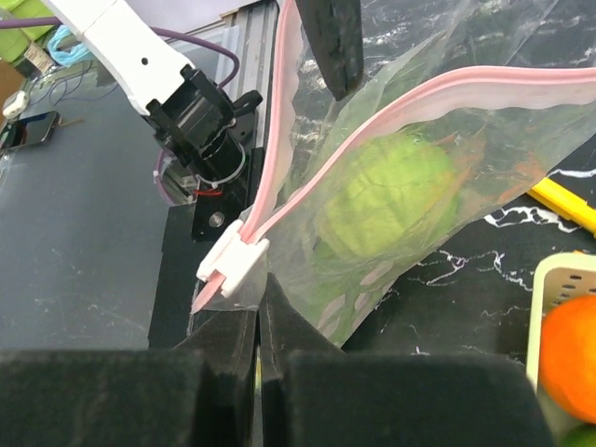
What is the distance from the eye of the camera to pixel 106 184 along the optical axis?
58.0 cm

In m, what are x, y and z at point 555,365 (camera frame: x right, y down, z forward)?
(0.158, 0.088, 0.260)

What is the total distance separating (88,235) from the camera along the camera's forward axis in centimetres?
54.2

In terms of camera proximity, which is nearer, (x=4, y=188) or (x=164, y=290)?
(x=164, y=290)

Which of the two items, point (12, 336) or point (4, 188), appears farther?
point (4, 188)

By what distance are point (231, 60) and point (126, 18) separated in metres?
0.291

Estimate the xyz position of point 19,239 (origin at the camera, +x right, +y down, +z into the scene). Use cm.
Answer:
(-43.3, 2.5, 58.8)

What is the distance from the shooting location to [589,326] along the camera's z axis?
0.253 m

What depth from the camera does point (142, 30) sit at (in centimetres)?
35.6

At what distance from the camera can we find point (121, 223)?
53.4cm

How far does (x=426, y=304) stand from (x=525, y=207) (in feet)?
0.415

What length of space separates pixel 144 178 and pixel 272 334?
527 millimetres

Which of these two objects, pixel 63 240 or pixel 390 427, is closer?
pixel 390 427

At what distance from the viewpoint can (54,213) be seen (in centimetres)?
58.8

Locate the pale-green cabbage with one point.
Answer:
[390,196]

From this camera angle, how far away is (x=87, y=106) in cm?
69.7

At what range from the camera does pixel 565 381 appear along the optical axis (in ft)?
0.838

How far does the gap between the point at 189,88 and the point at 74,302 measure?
31.6 centimetres

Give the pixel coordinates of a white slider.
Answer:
[234, 261]
